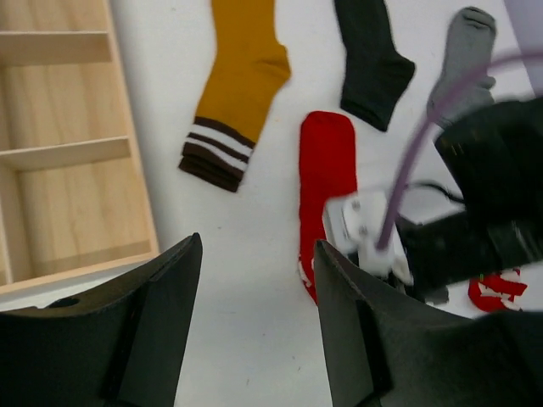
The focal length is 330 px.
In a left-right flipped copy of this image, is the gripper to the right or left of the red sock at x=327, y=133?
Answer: Right
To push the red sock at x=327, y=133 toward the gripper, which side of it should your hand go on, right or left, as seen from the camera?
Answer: Right
